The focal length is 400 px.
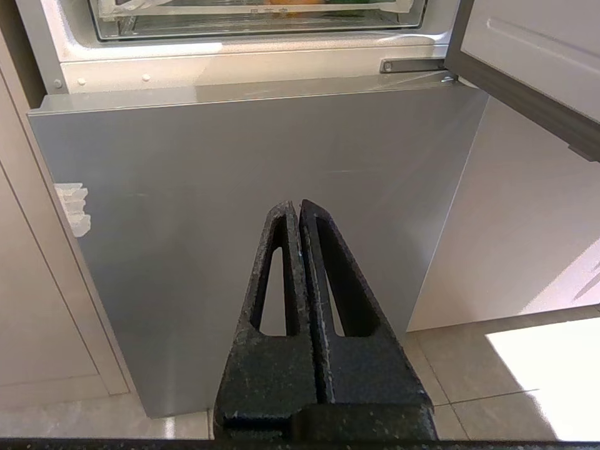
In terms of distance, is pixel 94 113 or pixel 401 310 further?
pixel 401 310

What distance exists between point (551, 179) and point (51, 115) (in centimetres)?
90.8

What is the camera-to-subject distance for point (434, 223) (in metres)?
0.732

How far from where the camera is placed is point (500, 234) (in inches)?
37.11

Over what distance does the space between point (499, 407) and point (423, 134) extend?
81.2cm

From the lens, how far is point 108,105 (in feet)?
1.543

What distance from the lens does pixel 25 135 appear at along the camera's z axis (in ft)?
1.823

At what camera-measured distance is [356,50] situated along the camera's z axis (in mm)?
569

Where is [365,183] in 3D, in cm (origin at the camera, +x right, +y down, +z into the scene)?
(9.9, -6.4, 63.2)

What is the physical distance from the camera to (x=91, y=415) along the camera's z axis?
0.951 m

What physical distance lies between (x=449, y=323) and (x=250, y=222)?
76.4 cm

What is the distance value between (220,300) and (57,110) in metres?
0.410

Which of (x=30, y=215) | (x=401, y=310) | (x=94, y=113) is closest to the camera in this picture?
(x=94, y=113)

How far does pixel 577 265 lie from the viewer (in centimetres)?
112.2

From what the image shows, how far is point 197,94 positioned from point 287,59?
135 millimetres

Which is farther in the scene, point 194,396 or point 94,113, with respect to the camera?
point 194,396

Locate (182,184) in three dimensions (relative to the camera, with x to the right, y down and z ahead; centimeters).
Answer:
(-16.5, -5.8, 55.4)

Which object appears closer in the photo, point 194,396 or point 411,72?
point 411,72

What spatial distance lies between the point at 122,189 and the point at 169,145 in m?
0.095

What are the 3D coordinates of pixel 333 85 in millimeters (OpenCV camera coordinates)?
(44, -189, 549)

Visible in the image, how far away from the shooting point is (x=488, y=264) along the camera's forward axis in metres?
1.010

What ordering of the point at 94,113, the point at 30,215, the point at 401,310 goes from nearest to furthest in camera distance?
the point at 94,113 → the point at 30,215 → the point at 401,310

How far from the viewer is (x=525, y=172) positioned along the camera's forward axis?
2.736 feet
